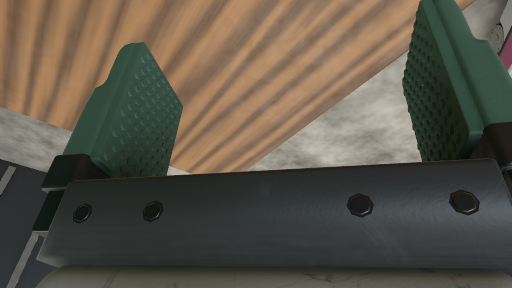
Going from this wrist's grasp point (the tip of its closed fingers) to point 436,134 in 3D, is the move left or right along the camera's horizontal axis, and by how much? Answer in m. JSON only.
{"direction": "right", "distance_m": 0.043}

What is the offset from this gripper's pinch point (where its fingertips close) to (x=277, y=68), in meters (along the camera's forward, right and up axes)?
(0.441, 0.029, 0.100)

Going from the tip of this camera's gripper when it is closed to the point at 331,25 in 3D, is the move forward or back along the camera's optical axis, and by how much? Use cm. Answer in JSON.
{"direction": "forward", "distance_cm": 36.3}

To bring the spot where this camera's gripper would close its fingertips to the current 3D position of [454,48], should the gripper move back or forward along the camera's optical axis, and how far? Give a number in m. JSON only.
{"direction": "back", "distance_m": 0.040}

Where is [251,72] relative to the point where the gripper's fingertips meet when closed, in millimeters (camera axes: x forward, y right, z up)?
(454, -17, 96)

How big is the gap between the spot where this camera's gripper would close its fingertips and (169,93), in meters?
0.05

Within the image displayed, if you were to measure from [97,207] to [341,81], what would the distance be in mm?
556

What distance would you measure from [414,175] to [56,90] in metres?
0.75

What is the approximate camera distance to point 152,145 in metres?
0.12

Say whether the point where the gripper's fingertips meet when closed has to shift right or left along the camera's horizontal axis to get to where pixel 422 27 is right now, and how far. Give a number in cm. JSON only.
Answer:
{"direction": "right", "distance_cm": 4.3}

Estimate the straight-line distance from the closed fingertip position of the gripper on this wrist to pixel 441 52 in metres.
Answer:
0.06

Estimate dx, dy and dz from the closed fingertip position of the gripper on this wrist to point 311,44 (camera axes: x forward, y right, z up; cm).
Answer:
(39.4, 8.0, 12.8)

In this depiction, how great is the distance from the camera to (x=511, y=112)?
7.3 cm

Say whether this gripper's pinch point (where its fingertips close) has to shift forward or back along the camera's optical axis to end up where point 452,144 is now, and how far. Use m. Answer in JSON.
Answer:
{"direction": "back", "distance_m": 0.045}

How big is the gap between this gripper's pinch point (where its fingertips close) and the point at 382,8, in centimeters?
40.8

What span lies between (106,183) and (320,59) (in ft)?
1.68

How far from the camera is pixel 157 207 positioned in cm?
7.1

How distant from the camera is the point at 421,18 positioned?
0.10 meters

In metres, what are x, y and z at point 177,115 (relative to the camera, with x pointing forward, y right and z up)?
(0.145, -0.035, 0.013)

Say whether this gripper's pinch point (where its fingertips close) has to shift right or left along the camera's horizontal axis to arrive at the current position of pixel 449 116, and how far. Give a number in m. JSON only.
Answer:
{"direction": "right", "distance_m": 0.041}
